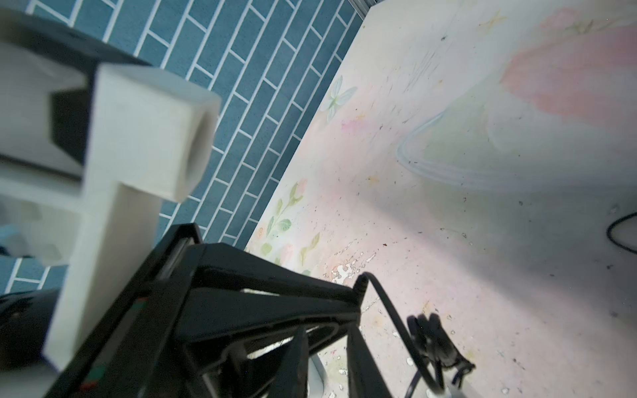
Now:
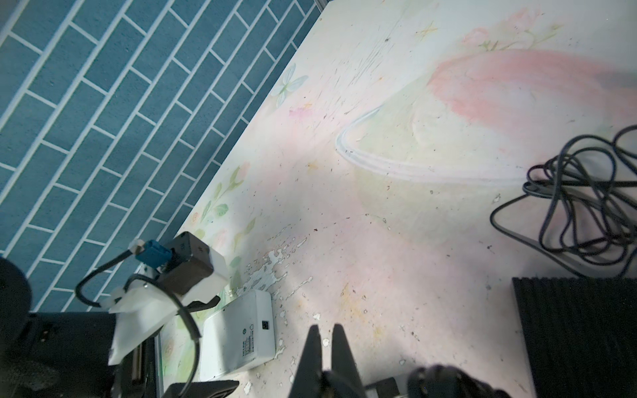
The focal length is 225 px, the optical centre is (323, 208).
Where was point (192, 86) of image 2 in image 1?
[250, 114]
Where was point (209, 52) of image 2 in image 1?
[263, 80]
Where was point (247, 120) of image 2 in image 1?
[299, 137]
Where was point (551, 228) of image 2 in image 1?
out of view
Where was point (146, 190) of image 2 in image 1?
[219, 210]
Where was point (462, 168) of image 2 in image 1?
[560, 174]
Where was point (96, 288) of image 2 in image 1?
hidden
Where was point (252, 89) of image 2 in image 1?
[302, 106]
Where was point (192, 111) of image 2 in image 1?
[252, 136]
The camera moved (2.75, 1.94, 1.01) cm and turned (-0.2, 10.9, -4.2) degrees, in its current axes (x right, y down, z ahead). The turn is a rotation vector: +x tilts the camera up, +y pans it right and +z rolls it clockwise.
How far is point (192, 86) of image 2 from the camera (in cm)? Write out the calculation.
Same point in image 1: (250, 114)
Lens distortion: small, but non-square pixels can throw off triangulation
Depth by eye: about 48.7 cm
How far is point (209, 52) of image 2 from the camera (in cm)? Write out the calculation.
Same point in image 1: (263, 80)
Lens distortion: small, but non-square pixels can throw off triangulation
Depth by eye: about 48.1 cm
